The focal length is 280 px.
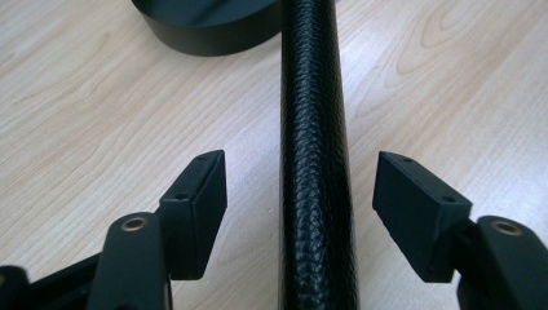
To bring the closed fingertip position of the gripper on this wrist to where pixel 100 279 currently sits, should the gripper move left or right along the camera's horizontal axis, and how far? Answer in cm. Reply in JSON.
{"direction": "left", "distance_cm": 4.2}

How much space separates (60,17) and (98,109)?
0.428ft

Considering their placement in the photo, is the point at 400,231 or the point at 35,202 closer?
the point at 400,231

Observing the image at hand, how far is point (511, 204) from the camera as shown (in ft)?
0.504

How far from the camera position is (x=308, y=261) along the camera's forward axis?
0.257ft

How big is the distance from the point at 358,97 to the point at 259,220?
0.106 m

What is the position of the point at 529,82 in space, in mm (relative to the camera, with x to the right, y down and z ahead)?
(165, -47, 179)

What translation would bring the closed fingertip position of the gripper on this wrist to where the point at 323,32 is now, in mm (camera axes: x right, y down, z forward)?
(12, -60, 10)

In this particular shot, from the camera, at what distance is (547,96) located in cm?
17.3

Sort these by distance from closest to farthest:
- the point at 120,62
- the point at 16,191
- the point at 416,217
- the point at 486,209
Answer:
1. the point at 416,217
2. the point at 486,209
3. the point at 16,191
4. the point at 120,62

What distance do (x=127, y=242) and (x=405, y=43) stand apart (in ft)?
0.711

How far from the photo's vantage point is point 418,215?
77mm

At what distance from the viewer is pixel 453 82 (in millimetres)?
186

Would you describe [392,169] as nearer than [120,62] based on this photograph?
Yes

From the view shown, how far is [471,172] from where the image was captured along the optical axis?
16.3cm

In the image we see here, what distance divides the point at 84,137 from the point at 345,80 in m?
0.200

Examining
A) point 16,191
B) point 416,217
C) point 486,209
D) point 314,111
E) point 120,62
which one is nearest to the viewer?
point 416,217

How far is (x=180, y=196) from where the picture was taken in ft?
0.239

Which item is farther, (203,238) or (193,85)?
(193,85)

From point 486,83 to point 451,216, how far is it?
163 millimetres

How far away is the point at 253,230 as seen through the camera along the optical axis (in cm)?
16.9

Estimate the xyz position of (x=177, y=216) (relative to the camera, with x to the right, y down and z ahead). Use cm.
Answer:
(-2.4, 1.6, 7.1)

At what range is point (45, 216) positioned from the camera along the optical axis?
19.1 cm

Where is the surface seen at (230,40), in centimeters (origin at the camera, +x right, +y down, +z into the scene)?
(-3.2, -8.6, 21.0)

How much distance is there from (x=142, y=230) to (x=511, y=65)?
9.32 inches

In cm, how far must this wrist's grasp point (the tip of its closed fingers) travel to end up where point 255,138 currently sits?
8.4

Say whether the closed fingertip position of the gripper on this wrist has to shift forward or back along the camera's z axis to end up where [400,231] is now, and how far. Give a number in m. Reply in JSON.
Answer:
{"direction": "back", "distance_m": 0.026}
